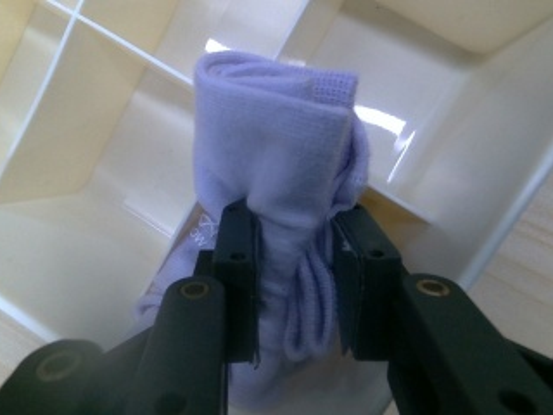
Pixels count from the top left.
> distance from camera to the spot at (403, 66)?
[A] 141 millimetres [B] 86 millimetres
A
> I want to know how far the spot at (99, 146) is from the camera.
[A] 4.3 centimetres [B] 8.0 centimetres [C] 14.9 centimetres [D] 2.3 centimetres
C
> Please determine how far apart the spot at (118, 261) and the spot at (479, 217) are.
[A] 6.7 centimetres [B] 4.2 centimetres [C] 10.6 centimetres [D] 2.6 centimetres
C
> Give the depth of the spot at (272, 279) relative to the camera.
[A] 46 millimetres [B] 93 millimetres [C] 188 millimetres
B
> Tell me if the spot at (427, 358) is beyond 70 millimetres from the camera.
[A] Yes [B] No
B
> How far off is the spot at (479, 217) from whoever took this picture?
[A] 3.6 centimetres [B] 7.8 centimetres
B
